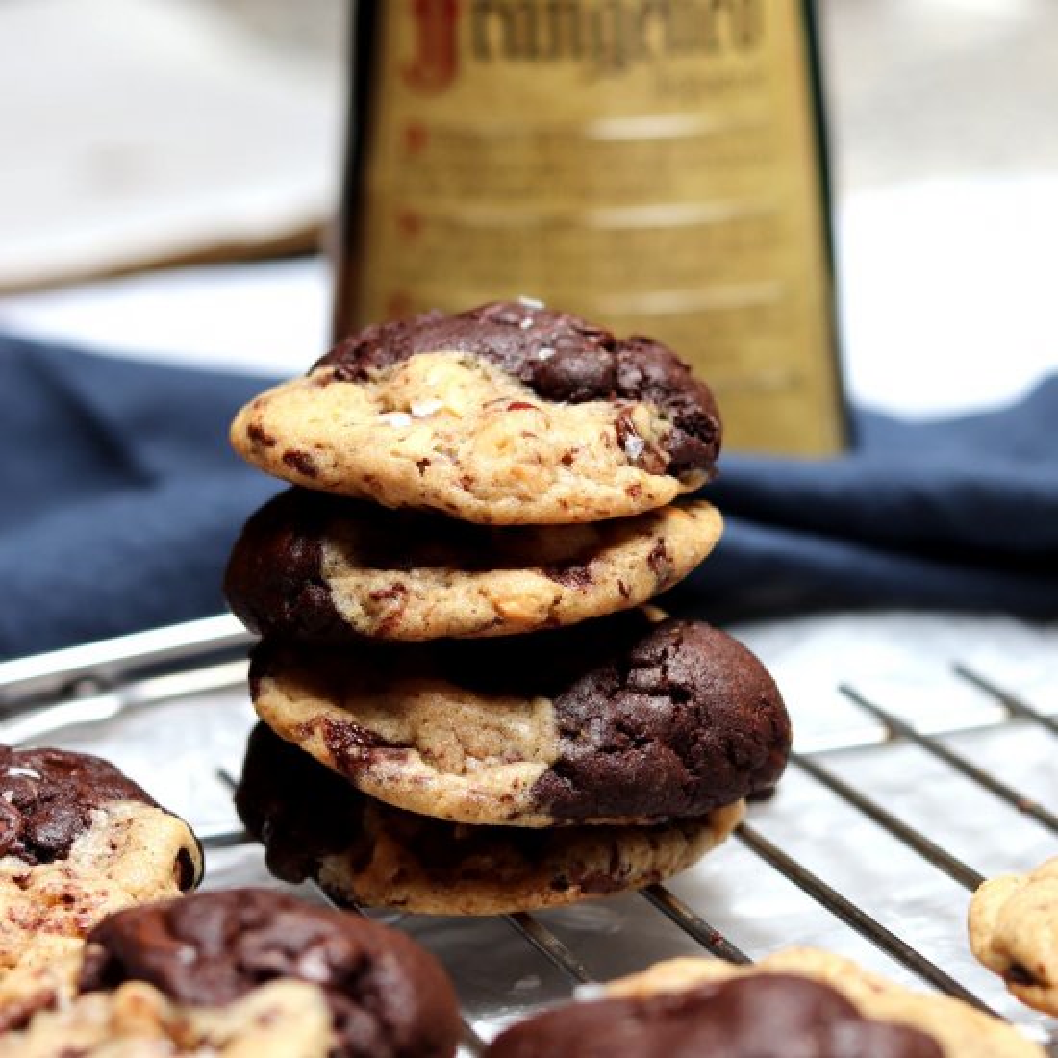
By my estimate, point (106, 554) is 51.7 cm from the camera.
The distance from the camera to the stack of cookies is 37.7 cm.
From the viewpoint of this photo, the cookie at pixel (535, 722) is 38.7 cm away.
